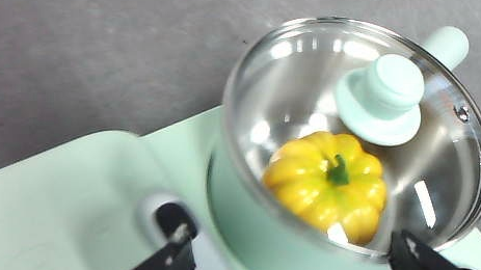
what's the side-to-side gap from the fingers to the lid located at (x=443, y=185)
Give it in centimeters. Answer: 8.9 cm right
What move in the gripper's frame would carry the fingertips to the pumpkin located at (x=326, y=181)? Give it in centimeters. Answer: 1.8 cm right, 5.5 cm down, 15.1 cm forward
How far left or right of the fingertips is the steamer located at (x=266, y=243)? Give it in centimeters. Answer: 1.6 cm left
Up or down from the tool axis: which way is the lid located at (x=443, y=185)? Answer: down
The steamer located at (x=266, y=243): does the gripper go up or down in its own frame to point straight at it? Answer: down
